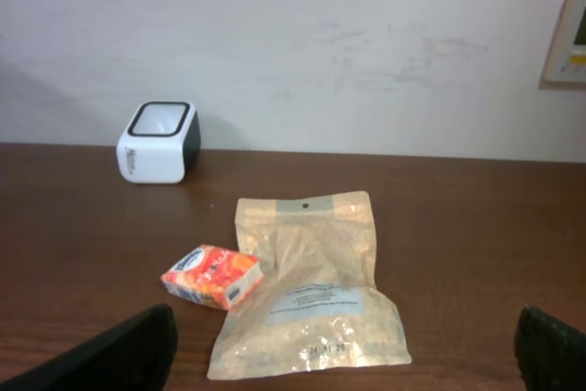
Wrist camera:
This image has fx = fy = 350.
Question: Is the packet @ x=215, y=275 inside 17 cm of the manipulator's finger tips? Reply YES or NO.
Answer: NO

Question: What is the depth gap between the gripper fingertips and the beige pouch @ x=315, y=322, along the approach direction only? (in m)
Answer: 0.128 m

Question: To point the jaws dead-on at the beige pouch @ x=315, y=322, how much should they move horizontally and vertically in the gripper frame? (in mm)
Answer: left by 22 mm, then down by 126 mm

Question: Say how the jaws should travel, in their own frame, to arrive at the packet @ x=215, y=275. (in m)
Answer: left by 0.111 m, then down by 0.117 m, then forward by 0.172 m

